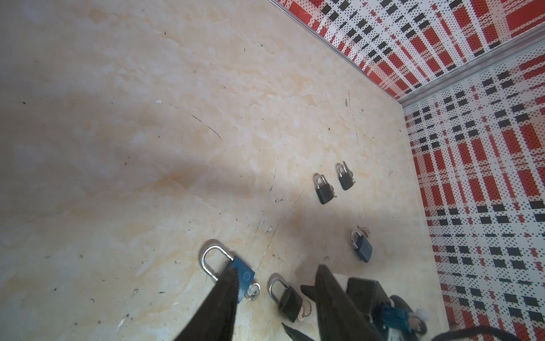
Prompt: Tool tip moves 10 inches along its heading. Still short of the blue padlock located at column 364, row 249 afterwards? Return a boolean.
Response: False

Prompt: Tool tip moves 5 inches along its heading. Still short of the black padlock located at column 326, row 194 afterwards? Return a boolean.
Response: True

Prompt: For alignment with the blue padlock located at column 364, row 249, would you move the gripper left or right? Tell me briefly.
Response: That's right.

Prompt: sideways offset the black padlock located at column 326, row 194 vs gripper
Give it in inches. Tell me briefly.
Response: Looks like 3.9 inches to the right.

